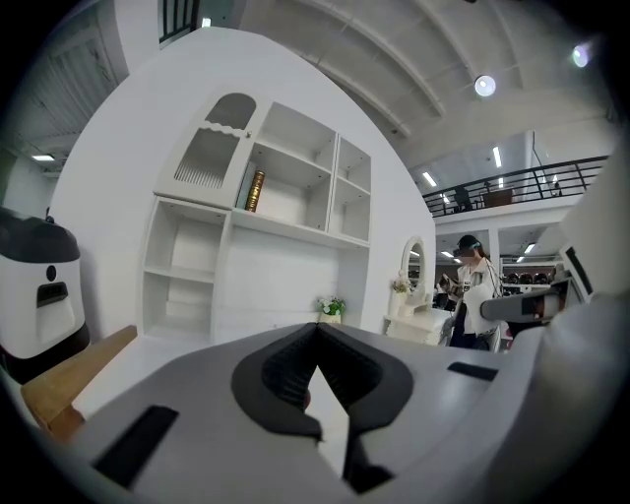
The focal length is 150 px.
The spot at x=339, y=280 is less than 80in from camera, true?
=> yes
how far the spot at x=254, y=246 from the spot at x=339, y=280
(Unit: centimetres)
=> Just about 56.3cm.
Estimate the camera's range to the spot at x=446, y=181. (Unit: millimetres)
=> Looks like 4059mm.
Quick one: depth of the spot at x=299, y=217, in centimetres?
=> The camera is 85.1cm from the spot at x=299, y=217.
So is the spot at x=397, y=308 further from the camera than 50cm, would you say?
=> yes
